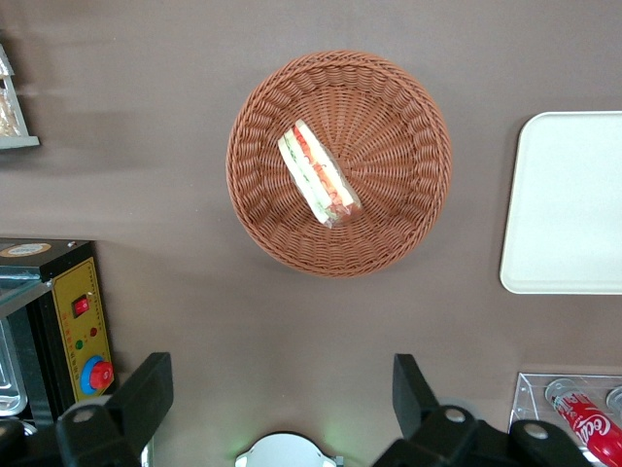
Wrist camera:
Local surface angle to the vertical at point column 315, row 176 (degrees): 47 degrees
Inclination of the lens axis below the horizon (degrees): 73 degrees
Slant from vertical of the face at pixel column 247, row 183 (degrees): 31 degrees
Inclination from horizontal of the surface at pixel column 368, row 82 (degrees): 63 degrees
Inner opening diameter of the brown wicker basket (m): 0.275 m
